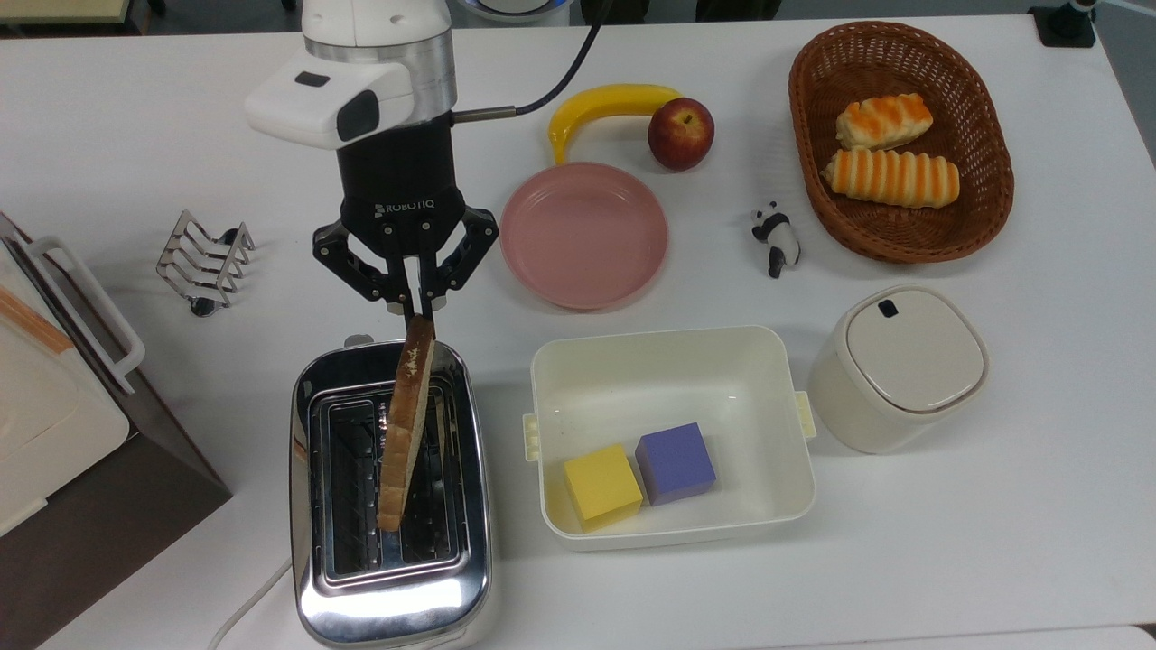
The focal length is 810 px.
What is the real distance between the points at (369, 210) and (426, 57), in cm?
11.8
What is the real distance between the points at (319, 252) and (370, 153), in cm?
9.0
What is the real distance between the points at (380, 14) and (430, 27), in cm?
3.0
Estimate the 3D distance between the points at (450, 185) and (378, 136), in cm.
6.0
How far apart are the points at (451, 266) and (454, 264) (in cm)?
0.7
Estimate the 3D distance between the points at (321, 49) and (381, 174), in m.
0.080
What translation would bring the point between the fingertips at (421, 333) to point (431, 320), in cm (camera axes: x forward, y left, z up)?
-1.8, -1.1, 1.0
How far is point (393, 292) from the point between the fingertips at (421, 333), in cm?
5.1
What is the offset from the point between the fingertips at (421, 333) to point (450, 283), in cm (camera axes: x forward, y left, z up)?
-3.2, -2.7, 3.7
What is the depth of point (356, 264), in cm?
56.4
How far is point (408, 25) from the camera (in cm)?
45.3
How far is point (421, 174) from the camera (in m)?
0.510
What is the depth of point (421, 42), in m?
0.462
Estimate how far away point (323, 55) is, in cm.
46.2
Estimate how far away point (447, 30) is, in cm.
47.8
